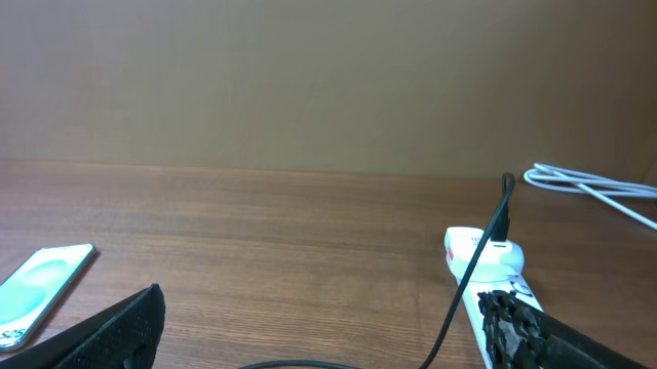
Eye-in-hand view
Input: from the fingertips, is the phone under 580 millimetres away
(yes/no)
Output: Yes
